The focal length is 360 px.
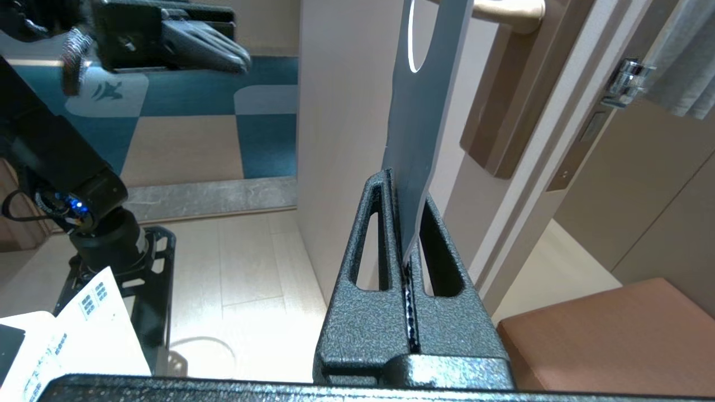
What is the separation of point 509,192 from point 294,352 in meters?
0.871

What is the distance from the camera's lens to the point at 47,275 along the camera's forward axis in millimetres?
1164

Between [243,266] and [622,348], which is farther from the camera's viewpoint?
[243,266]

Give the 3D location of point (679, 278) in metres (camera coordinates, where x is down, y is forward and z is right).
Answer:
(0.152, 0.721, 0.646)

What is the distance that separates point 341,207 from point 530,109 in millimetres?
641

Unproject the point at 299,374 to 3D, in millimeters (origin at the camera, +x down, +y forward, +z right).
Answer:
(476, 996, -168)

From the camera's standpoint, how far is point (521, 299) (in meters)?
0.754

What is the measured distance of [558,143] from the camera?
12.50 inches

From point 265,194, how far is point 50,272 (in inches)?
30.09

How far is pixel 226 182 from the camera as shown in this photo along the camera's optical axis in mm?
1586

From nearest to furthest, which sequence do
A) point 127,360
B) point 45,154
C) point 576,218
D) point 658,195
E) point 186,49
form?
1. point 186,49
2. point 127,360
3. point 45,154
4. point 658,195
5. point 576,218

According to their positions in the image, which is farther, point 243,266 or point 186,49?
point 243,266

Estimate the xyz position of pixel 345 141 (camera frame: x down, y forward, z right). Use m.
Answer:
(-0.144, 0.835, -0.033)

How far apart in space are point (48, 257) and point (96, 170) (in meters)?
1.062

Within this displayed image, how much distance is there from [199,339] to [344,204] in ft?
2.010

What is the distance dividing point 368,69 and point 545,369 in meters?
0.583

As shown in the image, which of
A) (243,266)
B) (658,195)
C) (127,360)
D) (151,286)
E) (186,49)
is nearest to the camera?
(186,49)

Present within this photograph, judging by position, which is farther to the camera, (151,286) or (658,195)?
(658,195)

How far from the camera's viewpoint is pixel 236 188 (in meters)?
1.559

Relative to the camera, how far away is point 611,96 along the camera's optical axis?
0.292 m

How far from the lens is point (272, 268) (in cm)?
127.0

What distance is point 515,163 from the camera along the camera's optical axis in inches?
13.83

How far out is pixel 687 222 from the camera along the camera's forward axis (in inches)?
27.74
